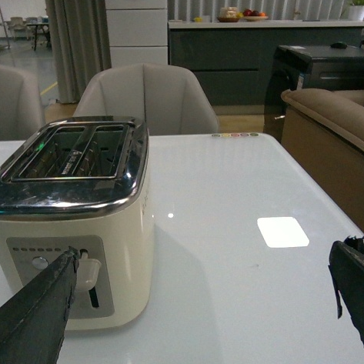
Counting only the direction the gripper points, the toaster located at [74, 218] is ahead of the jaw tips by 129 millimetres.
The sideways correction needed to align the end effector with the toaster located at [74, 218] is 85 millimetres to the left.
